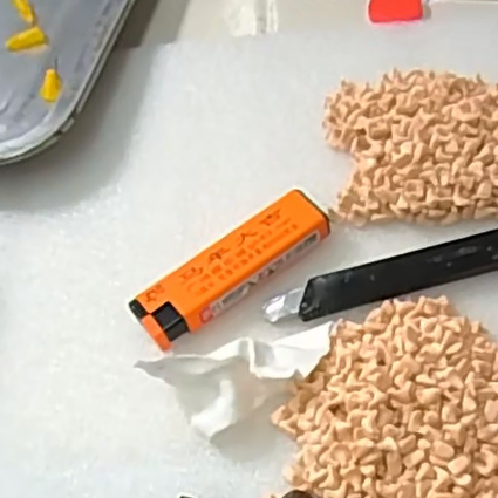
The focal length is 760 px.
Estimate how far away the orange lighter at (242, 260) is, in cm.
29.0
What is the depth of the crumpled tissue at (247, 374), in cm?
26.4
